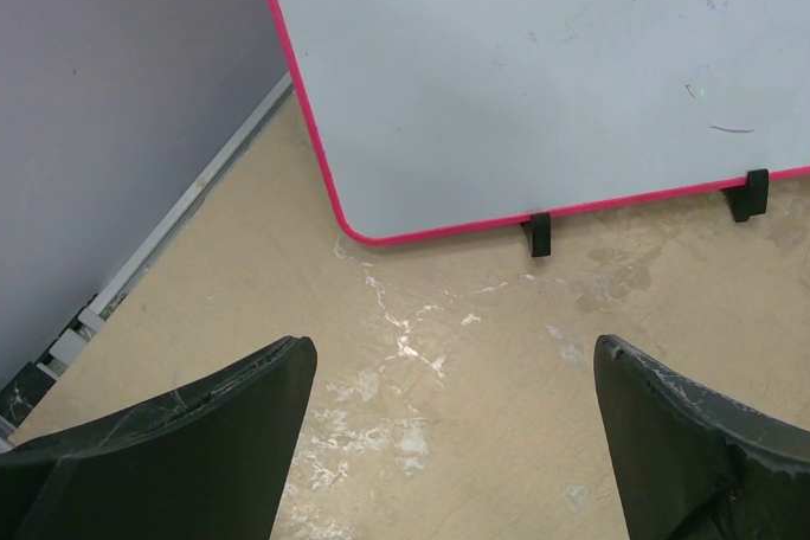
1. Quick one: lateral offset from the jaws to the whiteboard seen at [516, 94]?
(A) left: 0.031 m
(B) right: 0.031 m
B
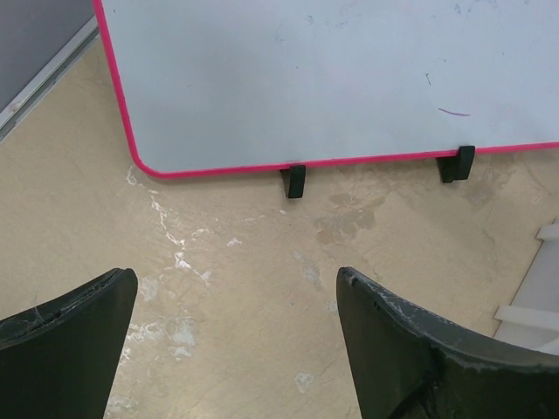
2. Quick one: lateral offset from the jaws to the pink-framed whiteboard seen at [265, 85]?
right: 0.016 m
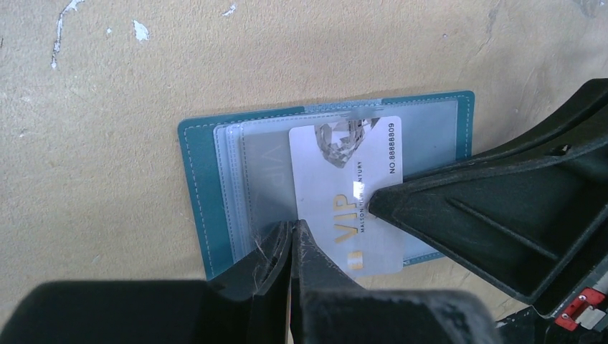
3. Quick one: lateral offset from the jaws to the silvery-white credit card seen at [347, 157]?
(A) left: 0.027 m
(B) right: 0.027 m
B
